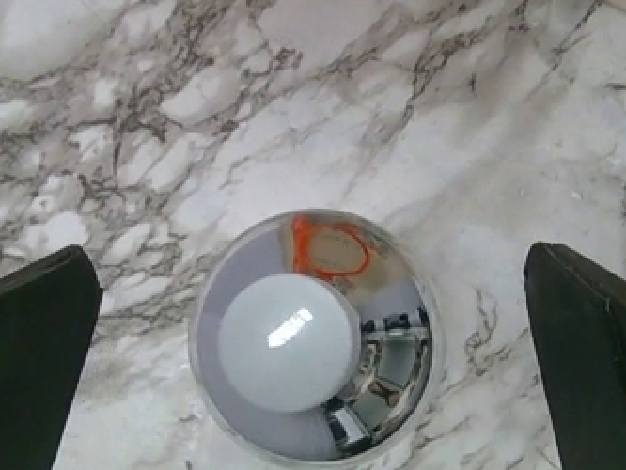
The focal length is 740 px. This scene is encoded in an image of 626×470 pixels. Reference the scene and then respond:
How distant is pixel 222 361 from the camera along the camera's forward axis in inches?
6.52

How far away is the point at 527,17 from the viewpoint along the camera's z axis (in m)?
0.325

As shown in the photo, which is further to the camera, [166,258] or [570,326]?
[166,258]

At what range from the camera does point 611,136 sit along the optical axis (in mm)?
315

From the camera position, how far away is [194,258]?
0.334m

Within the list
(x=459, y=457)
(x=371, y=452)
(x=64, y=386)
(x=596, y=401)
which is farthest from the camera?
(x=459, y=457)

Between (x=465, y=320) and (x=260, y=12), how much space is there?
0.170 meters

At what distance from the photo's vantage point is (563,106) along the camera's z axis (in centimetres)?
31.9

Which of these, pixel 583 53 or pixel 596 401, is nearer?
pixel 596 401

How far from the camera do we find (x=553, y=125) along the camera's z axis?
319mm

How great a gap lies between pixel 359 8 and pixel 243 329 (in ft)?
0.713

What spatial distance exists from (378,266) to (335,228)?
1.7 cm

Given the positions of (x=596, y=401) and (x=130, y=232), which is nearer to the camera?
(x=596, y=401)

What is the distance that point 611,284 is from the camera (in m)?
0.116

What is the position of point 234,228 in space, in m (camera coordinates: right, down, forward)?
(-0.035, -0.003, 0.333)

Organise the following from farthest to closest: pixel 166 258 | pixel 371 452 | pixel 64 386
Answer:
1. pixel 166 258
2. pixel 371 452
3. pixel 64 386

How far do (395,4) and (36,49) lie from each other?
0.573ft

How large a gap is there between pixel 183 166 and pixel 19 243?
8.4cm

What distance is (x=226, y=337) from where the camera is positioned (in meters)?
0.165

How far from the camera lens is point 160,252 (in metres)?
0.337

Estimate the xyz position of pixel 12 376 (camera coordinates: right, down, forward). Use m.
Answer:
(-0.045, 0.021, 0.115)

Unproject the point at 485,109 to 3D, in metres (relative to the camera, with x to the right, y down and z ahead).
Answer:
(0.077, -0.056, 0.324)
